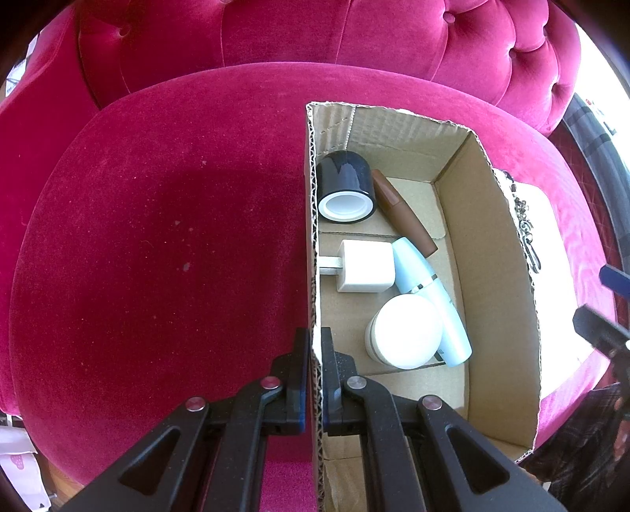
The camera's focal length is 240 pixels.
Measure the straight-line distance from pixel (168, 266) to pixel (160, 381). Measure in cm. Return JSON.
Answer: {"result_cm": 7.9}
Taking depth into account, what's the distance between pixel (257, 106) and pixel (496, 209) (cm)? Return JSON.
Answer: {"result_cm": 23.7}
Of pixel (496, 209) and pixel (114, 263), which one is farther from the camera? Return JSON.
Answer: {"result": "pixel (114, 263)"}
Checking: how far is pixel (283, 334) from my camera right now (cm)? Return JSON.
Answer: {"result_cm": 14.0}
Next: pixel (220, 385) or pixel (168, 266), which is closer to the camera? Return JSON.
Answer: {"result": "pixel (220, 385)"}
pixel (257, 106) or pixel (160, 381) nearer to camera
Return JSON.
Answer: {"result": "pixel (160, 381)"}
